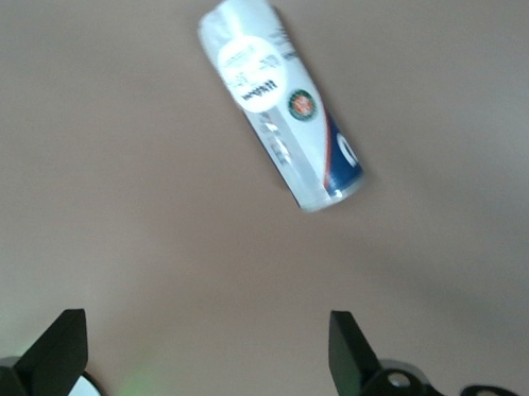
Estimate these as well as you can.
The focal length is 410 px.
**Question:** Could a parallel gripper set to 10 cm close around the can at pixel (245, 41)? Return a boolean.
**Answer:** True

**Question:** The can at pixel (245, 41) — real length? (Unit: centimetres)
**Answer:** 21

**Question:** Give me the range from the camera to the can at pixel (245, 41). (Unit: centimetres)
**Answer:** 37

